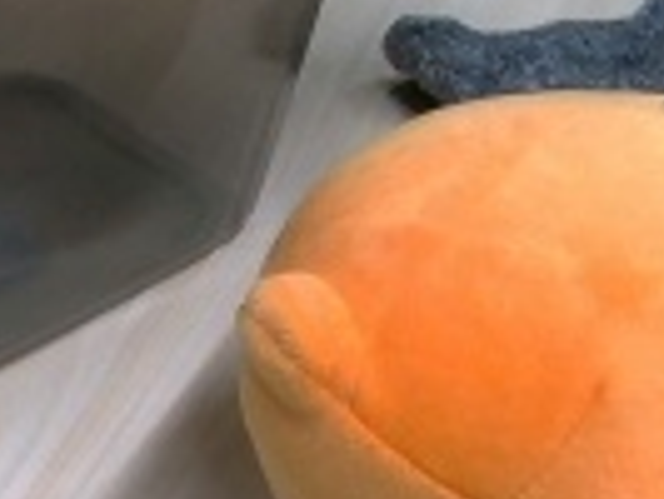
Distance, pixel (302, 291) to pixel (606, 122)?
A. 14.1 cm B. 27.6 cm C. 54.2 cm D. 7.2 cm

D.

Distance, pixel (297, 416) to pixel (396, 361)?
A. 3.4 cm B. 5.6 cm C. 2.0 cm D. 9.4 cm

C.

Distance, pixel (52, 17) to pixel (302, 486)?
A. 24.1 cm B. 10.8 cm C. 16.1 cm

B.

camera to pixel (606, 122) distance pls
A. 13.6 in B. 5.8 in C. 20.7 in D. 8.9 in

D.

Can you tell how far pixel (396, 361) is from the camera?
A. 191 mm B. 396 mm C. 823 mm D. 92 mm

A.

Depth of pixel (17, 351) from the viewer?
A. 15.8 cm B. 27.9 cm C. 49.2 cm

B.

